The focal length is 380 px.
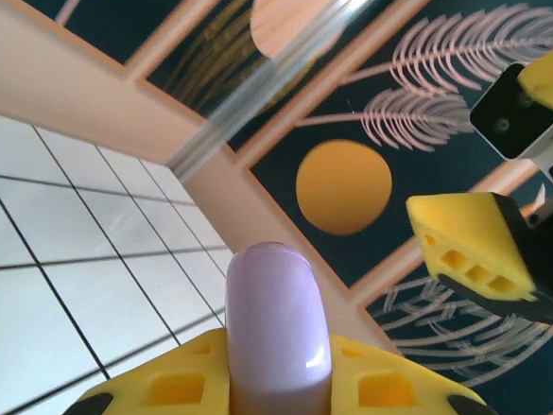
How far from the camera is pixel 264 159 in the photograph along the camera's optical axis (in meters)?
0.755

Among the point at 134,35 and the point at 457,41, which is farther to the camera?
the point at 457,41

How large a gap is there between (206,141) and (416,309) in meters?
0.513

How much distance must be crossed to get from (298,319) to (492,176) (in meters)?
0.683

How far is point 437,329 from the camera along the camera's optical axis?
646 mm

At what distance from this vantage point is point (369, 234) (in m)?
0.690

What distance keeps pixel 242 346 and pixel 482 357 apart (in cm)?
69.9

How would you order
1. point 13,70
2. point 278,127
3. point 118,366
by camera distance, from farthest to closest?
point 278,127
point 13,70
point 118,366

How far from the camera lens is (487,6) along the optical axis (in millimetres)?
660

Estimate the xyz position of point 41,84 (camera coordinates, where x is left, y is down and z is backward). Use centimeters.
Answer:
(28.2, -14.7, -44.6)

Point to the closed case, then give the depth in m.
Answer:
(278,329), 0.067 m

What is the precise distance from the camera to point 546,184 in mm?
617

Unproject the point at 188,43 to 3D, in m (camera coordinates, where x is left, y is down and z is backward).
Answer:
(0.130, -0.241, -0.554)

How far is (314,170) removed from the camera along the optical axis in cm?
72.6

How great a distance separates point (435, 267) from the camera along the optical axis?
17.5 cm

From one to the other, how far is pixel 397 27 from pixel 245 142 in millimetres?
358

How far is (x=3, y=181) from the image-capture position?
335mm

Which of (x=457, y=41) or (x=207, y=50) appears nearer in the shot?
(x=207, y=50)
